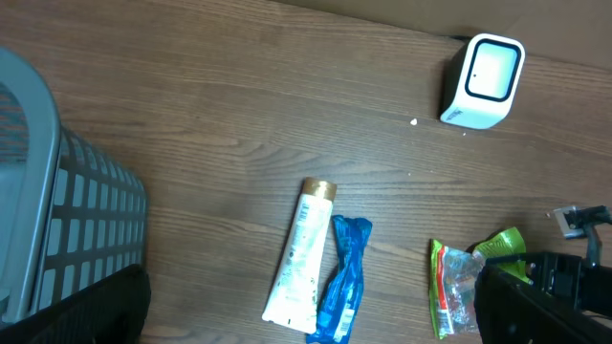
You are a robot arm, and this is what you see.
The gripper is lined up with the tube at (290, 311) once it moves 2.4 centimeters left and 29.2 centimeters down.
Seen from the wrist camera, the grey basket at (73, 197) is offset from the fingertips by 18.3 centimeters left.
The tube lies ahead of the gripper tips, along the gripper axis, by 23.3 centimeters.
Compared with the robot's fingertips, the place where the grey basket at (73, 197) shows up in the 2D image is higher.
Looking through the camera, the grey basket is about 24.1 centimeters away.
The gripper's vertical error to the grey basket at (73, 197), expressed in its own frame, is 5.1 centimeters down.
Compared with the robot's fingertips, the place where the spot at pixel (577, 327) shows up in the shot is lower.
